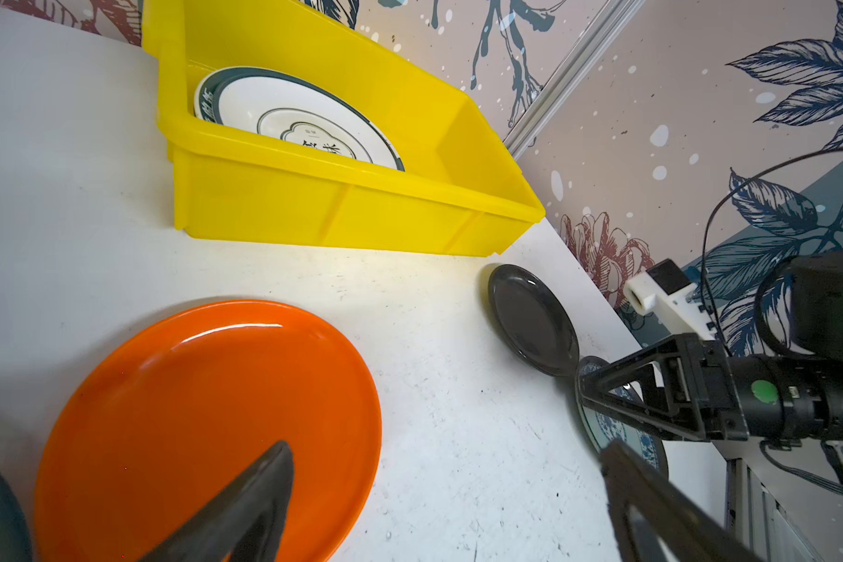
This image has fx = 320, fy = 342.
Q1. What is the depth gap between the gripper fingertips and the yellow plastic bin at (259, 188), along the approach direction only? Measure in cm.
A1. 15.0 centimeters or so.

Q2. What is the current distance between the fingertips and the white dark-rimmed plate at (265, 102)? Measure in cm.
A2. It's 35.9 centimeters.

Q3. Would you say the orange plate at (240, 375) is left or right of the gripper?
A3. I'm going with left.

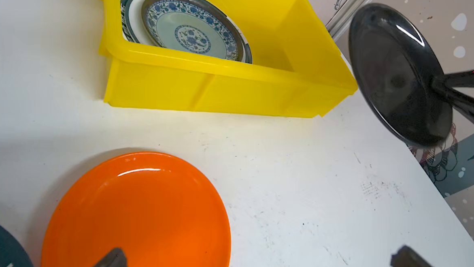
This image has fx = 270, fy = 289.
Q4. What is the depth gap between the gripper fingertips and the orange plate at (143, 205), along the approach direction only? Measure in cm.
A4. 12.7 centimeters or so.

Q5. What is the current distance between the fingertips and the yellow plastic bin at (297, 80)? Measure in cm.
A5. It's 27.9 centimeters.

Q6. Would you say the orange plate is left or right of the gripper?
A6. I'm going with left.

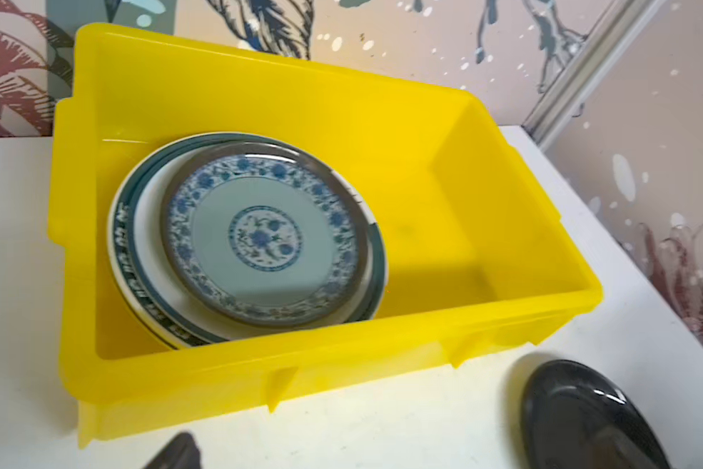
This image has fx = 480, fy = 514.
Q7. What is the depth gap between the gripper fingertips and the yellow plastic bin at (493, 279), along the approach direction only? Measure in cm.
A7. 31.9 centimeters or so.

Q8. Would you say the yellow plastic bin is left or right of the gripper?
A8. I'm going with right.

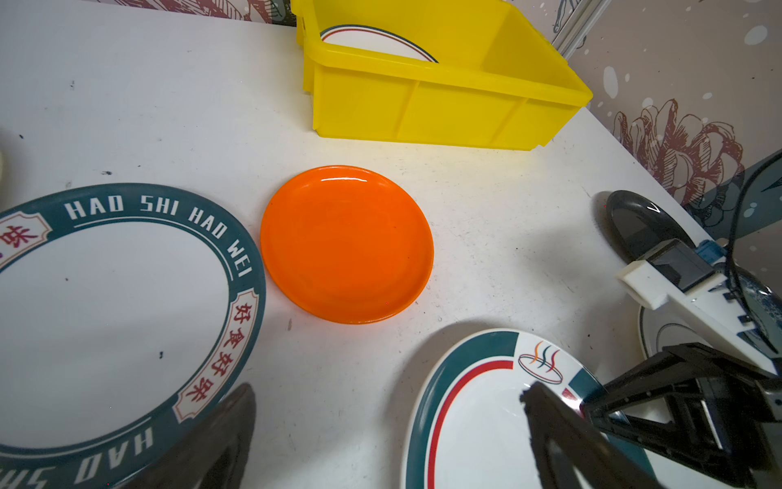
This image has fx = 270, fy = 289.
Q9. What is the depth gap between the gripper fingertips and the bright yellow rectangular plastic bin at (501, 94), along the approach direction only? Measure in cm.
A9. 29.4 centimeters or so.

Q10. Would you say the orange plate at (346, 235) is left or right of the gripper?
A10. I'm going with left.

